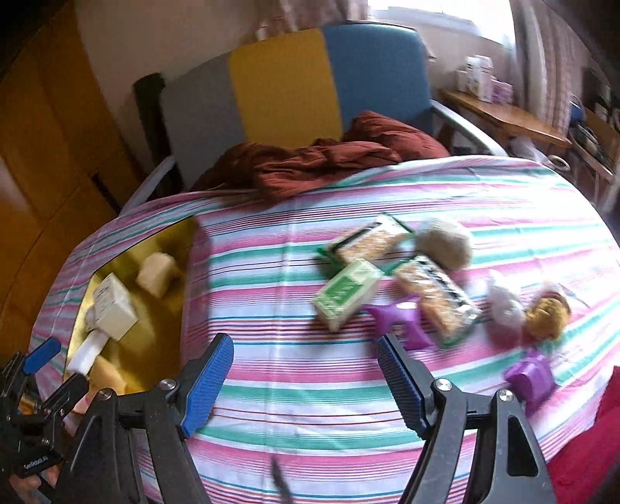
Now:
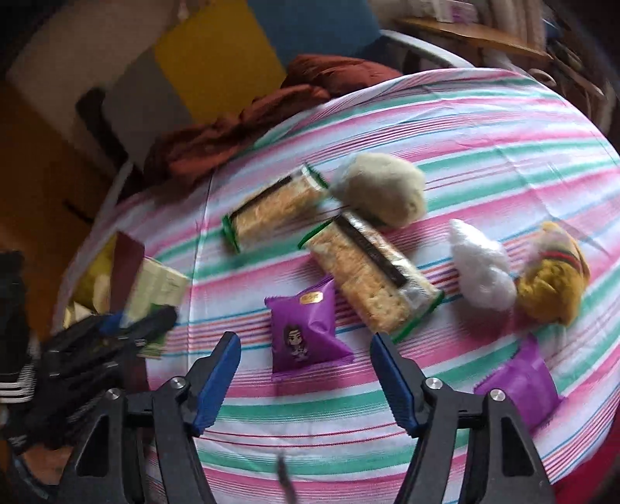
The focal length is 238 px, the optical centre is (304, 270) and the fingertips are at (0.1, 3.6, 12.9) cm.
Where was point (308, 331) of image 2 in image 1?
[410, 326]
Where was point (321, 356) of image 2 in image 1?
[413, 346]
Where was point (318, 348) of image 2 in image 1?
[414, 339]
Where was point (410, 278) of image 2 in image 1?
[466, 302]
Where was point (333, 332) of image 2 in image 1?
[421, 331]
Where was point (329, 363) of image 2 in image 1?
[414, 352]
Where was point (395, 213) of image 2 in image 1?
[455, 261]
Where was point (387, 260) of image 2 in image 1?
[450, 290]
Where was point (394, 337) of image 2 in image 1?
[455, 338]
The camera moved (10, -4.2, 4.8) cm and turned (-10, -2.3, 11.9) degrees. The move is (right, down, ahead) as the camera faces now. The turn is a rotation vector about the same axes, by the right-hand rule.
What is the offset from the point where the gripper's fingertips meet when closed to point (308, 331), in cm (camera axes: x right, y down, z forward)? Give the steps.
Match in image 1: (410, 326)
Lens distortion: too large to triangulate
Depth ≈ 14.1 cm
Right of the camera = (x − centre x) × depth ÷ focal length = (308 − 304) × 14.1 ÷ 238 = 0.2 cm
Down from the camera = (y − centre y) × depth ÷ focal length = (331 − 270) × 14.1 ÷ 238 = 3.6 cm
Offset = (right, down, depth) − fingertips = (0.2, 3.6, 14.1) − (0.1, 3.6, 12.9) = (0.1, 0.0, 1.2) cm
Would the fingertips close on that exact spot? maybe
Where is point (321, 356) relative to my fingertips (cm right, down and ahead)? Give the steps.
Match in image 1: (413, 346)
Lens distortion: too large to triangulate
Depth ≈ 13.9 cm
Right of the camera ≈ 1.0 cm
Down from the camera ≈ 5.3 cm
Offset = (right, down, depth) − fingertips = (1.0, 5.3, 13.9) − (0.1, 3.6, 12.9) = (0.9, 1.7, 1.0) cm
Would the fingertips close on that exact spot? no
